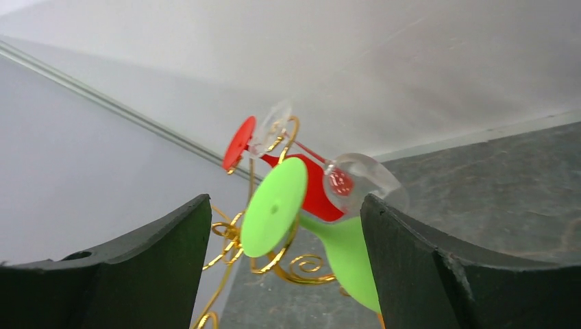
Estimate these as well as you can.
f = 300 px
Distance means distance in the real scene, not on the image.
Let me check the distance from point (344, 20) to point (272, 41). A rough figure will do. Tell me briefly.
Just about 13 cm.

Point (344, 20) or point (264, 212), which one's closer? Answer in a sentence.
Pretty sure it's point (264, 212).

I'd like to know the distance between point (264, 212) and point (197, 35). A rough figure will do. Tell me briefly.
Roughly 43 cm.

